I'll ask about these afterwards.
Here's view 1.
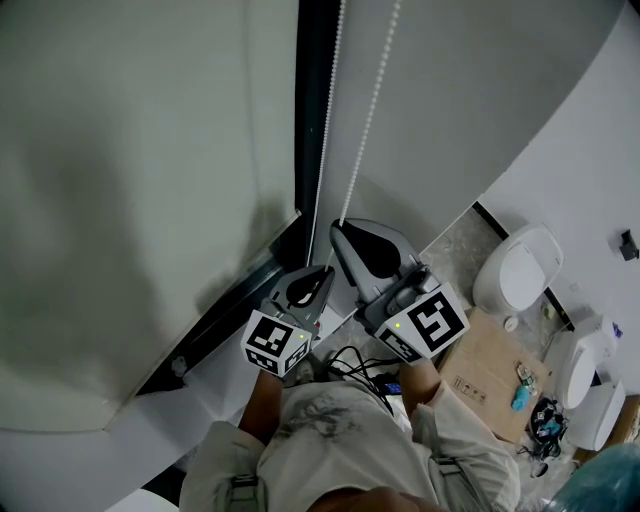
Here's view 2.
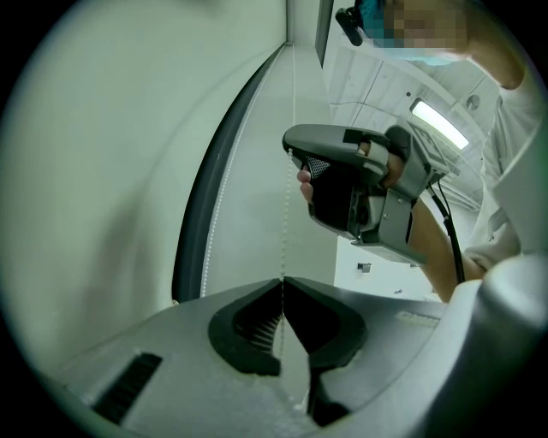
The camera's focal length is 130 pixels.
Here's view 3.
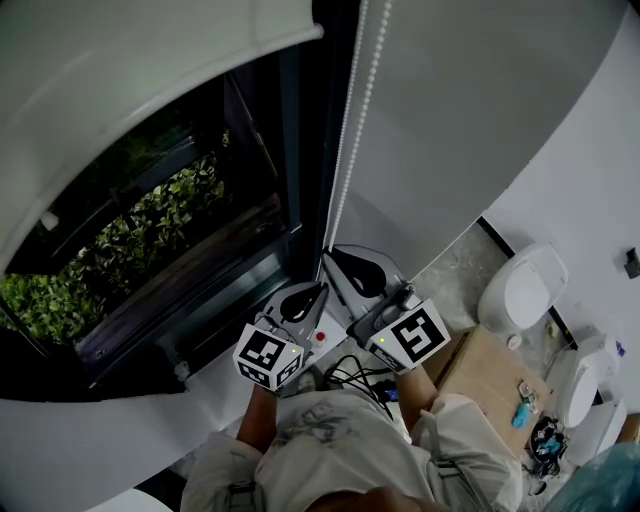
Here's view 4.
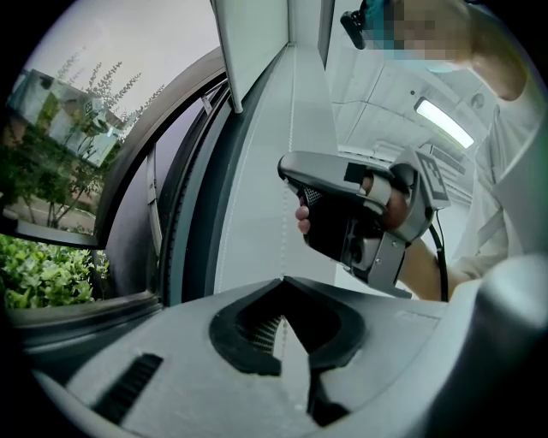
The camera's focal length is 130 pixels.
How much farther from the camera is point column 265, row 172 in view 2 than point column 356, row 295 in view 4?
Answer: 17.3 cm
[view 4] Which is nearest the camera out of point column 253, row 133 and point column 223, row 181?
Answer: point column 223, row 181
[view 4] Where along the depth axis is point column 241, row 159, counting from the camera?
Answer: 27.6 cm
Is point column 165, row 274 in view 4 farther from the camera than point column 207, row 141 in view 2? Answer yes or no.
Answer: no
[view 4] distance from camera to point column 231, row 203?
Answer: 25.6 cm
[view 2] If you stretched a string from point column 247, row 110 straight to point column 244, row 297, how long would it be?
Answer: 40.0 cm
